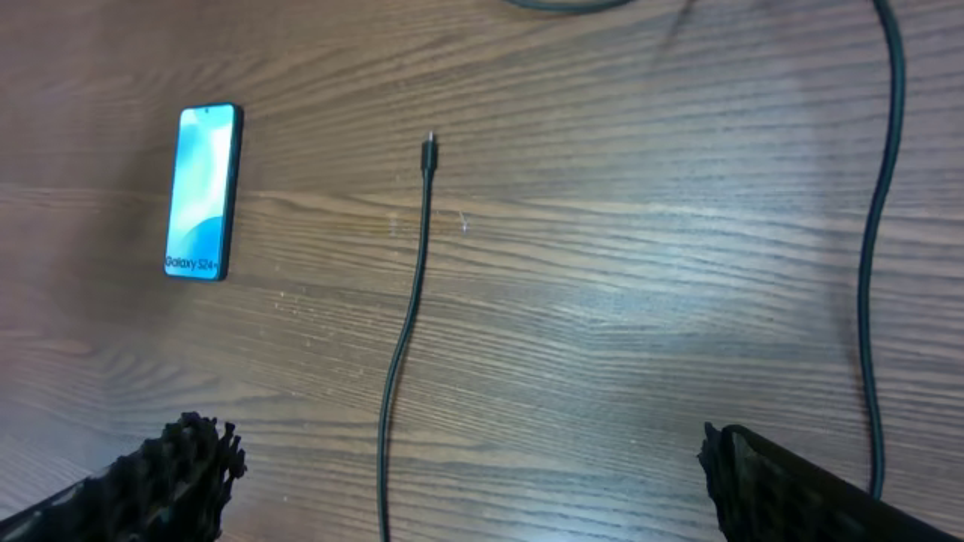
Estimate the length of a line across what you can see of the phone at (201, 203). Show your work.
Actual span ~ 15.7 cm
Opposite edges: (194, 279), (212, 104)
Span in pixels = sqrt((212 - 194)**2 + (279 - 104)**2) = 176 px
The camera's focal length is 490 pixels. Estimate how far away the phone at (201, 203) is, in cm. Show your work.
Depth = focal length * actual span / span in pixels = 490 * 15.7 / 176 = 43.7 cm
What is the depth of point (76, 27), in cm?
54.7
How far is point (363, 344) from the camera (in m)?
0.364
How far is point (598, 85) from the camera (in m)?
0.308
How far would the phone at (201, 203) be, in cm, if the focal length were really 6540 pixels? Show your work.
Depth = focal length * actual span / span in pixels = 6540 * 15.7 / 176 = 583.4 cm
